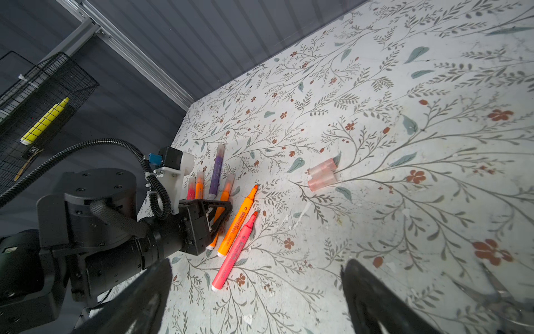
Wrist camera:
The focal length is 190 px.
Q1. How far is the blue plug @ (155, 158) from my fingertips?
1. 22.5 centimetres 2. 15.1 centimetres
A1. 1. 22.5 centimetres

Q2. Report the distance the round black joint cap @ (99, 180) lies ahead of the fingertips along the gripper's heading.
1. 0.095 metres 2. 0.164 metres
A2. 1. 0.095 metres

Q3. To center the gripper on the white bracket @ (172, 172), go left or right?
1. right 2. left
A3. 2. left

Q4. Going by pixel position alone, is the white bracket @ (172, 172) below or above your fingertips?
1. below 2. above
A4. 2. above

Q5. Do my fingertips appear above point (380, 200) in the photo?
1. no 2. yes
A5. 1. no

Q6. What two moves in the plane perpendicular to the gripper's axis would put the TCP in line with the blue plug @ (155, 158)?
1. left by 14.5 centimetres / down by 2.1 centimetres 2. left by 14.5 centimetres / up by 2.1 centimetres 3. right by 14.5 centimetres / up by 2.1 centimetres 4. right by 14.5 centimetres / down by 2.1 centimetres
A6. 1. left by 14.5 centimetres / down by 2.1 centimetres

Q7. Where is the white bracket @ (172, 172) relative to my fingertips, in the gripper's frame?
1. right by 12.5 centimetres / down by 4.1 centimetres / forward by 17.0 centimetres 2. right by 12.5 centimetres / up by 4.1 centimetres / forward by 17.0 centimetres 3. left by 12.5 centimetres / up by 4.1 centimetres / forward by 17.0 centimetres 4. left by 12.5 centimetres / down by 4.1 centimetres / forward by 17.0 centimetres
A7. 4. left by 12.5 centimetres / down by 4.1 centimetres / forward by 17.0 centimetres

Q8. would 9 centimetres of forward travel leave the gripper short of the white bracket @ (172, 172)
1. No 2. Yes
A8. 2. Yes

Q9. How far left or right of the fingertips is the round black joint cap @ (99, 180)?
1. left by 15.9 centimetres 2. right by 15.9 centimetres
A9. 1. left by 15.9 centimetres

